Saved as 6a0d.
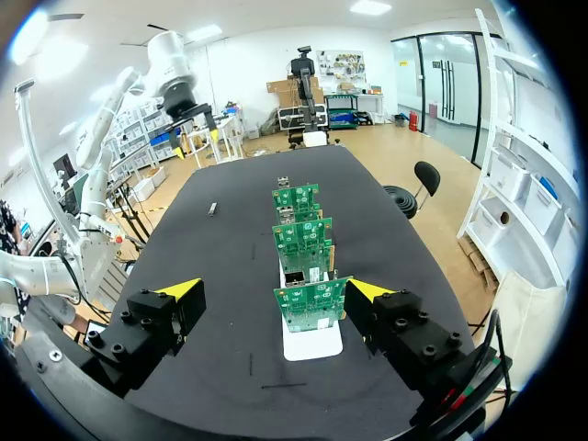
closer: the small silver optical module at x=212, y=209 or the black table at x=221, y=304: The black table
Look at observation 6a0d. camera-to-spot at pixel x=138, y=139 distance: 363 centimetres
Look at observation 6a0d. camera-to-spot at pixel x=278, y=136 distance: 355 centimetres
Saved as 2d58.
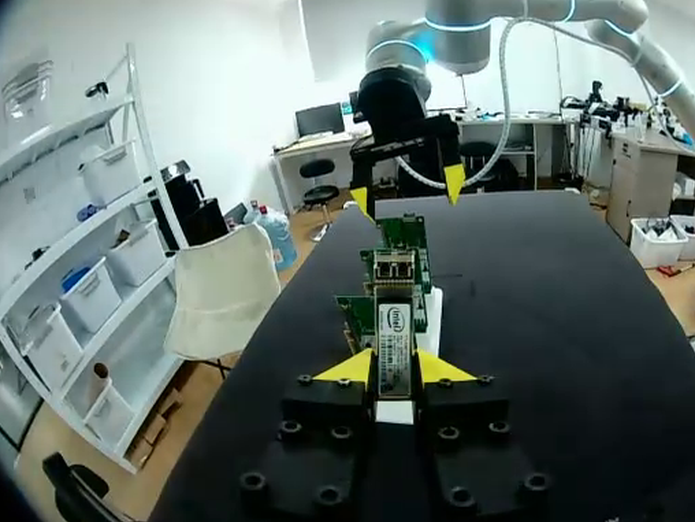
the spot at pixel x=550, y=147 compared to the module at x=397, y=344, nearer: The module at x=397, y=344
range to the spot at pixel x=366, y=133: 256 centimetres
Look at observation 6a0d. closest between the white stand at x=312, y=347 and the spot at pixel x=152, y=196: The white stand at x=312, y=347
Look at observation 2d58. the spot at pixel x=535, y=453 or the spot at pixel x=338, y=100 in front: The spot at pixel x=535, y=453
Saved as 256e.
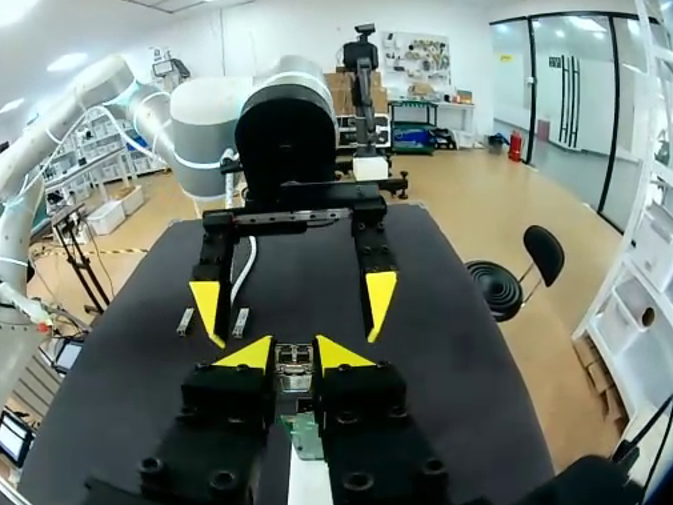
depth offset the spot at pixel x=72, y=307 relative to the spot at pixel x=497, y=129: -253 centimetres
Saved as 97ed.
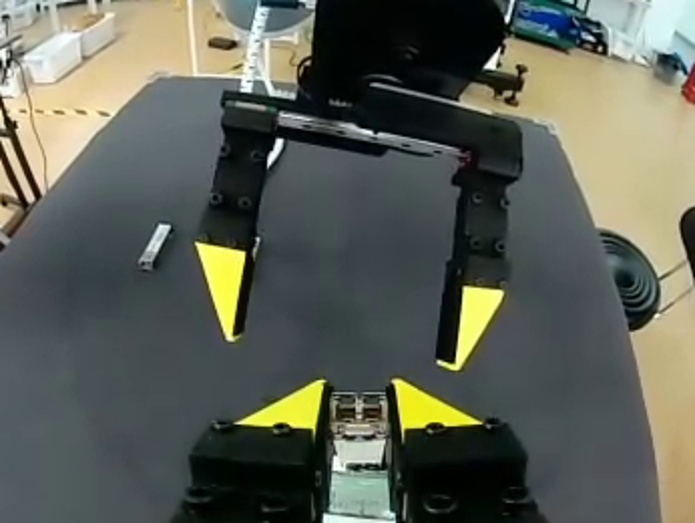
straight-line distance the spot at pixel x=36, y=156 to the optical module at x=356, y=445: 231 centimetres
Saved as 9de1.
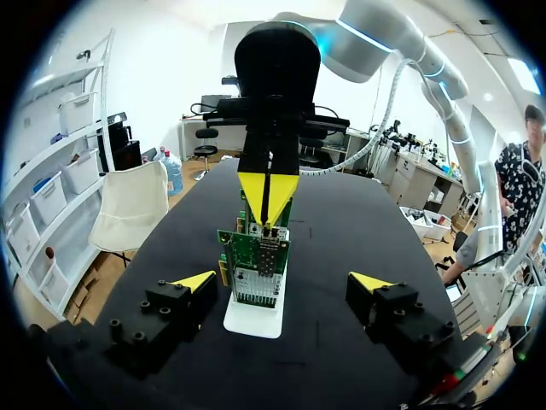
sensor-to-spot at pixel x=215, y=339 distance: 18 centimetres
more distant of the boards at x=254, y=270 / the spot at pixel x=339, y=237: The spot at pixel x=339, y=237
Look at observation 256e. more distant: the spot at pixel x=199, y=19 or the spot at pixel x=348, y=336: The spot at pixel x=199, y=19
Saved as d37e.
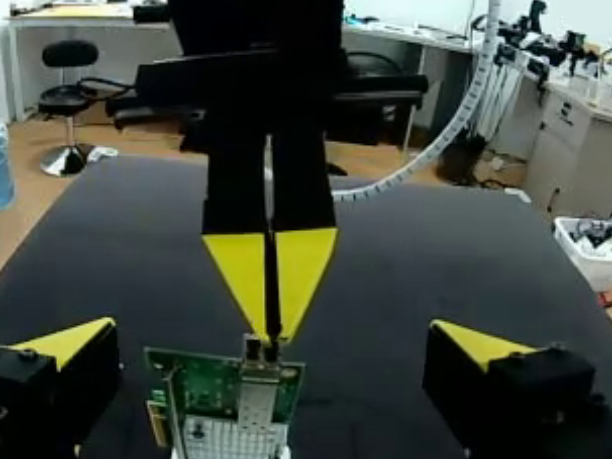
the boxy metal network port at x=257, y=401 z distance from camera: 17 centimetres
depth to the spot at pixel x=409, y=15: 256 centimetres
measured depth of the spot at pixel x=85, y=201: 48 centimetres
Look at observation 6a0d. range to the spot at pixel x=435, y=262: 27 centimetres
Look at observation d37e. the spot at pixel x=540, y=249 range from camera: 52 centimetres
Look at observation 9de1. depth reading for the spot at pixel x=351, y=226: 43 centimetres
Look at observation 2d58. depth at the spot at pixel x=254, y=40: 226 centimetres
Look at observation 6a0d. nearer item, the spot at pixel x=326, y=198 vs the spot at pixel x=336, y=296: The spot at pixel x=336, y=296
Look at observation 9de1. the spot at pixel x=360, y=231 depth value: 41 centimetres
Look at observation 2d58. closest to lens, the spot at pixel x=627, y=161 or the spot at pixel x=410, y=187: The spot at pixel x=627, y=161
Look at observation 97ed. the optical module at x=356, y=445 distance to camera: 11 centimetres
